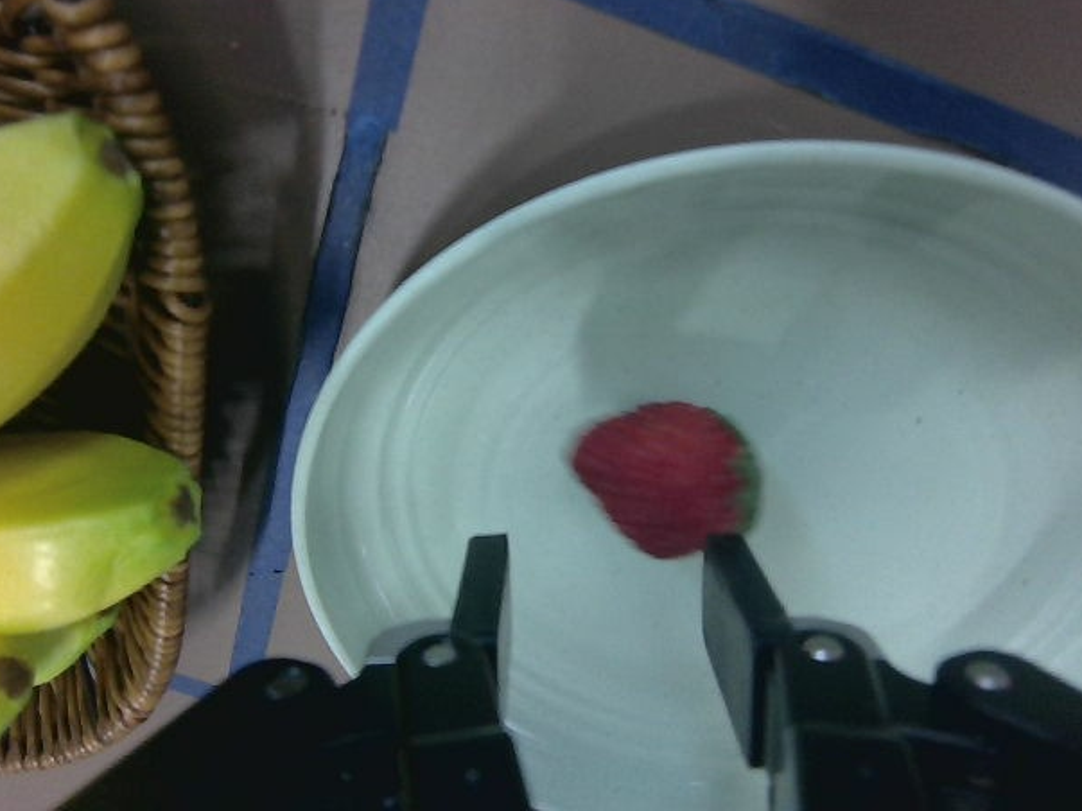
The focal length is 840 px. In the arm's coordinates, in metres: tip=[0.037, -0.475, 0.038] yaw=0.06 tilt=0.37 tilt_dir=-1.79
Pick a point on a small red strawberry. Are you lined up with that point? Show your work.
Small red strawberry: at (668, 469)
Going straight down, the gripper lands at: (617, 484)
Offset right in the image ≈ 0.011 m
Offset up in the image ≈ 0.005 m
Image right, in the arm's axes = (cos(yaw), sin(yaw)) = (cos(0.06), sin(0.06)) = (0.998, 0.060)
Image up, in the arm's axes = (-sin(yaw), cos(yaw)) = (-0.060, 0.998)
Move = offset right × image right + offset up × image up = 0.011 × (0.998, 0.060) + 0.005 × (-0.060, 0.998) = (0.011, 0.006) m
Target = tip + move = (0.037, -0.475) + (0.011, 0.006) = (0.048, -0.469) m
Distance to move = √(0.011² + 0.006²) = 0.013 m
Lined up (within 0.02 m)? 0.013 < 0.02, so yes
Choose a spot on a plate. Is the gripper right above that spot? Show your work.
Plate: at (890, 309)
Going straight down, the gripper lands at: (617, 484)
Offset right in the image ≈ 0.051 m
Offset up in the image ≈ 0.043 m
Image right, in the arm's axes = (cos(yaw), sin(yaw)) = (cos(0.06), sin(0.06)) = (0.998, 0.060)
Image up, in the arm's axes = (-sin(yaw), cos(yaw)) = (-0.060, 0.998)
Move = offset right × image right + offset up × image up = 0.051 × (0.998, 0.060) + 0.043 × (-0.060, 0.998) = (0.048, 0.046) m
Target = tip + move = (0.037, -0.475) + (0.048, 0.046) = (0.085, -0.429) m
Distance to move = √(0.048² + 0.046²) = 0.066 m
Lined up (within 0.02 m)? 0.066 ≥ 0.02, so no
